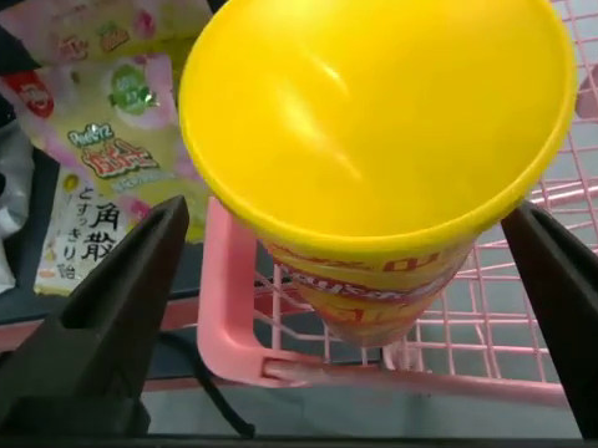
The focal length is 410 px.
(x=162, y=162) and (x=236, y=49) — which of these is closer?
(x=236, y=49)

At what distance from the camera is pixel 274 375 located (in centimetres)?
14.7

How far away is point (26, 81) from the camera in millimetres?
321

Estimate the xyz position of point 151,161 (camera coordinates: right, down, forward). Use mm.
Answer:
(-119, -50, 330)

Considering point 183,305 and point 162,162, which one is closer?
point 162,162

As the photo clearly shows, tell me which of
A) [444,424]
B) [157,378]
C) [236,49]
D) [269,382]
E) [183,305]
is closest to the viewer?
[236,49]

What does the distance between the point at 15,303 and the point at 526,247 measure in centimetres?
57.4

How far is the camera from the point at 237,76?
0.08 metres

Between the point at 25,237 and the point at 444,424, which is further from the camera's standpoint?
the point at 444,424

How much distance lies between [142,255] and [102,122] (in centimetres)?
26.1

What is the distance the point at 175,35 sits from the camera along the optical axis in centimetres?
34.6

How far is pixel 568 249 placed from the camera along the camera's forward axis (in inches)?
3.68

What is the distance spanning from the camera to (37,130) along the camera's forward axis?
0.35 m

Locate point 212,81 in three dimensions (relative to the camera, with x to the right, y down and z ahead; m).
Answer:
(-0.016, -0.026, 0.076)

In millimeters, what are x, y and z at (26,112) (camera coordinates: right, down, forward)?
(-226, -93, 344)

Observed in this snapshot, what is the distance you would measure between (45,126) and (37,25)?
0.09 metres

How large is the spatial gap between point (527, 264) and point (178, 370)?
879mm

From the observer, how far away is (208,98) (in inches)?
2.93

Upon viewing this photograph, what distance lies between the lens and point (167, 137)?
11.89 inches

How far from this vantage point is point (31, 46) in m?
0.36

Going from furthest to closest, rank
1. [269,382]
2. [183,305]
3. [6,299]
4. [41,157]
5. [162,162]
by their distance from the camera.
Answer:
[41,157], [6,299], [183,305], [162,162], [269,382]

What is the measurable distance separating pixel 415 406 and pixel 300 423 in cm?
24.0

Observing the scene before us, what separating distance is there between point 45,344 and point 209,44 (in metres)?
0.06
